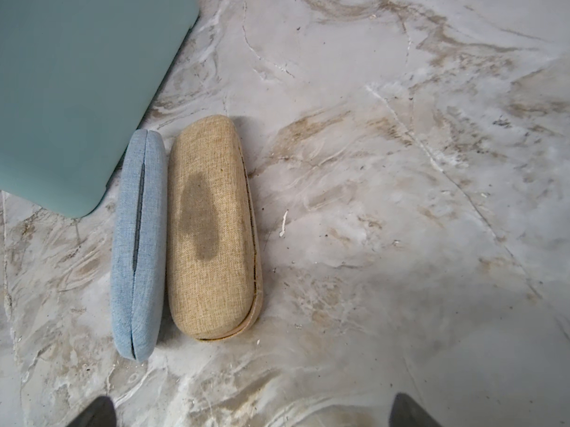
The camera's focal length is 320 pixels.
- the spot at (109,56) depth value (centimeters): 26.4
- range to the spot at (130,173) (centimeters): 21.0
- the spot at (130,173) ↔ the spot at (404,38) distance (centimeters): 22.4
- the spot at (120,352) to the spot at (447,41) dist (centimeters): 29.5
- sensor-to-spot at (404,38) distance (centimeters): 25.9
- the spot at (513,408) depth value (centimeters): 15.2
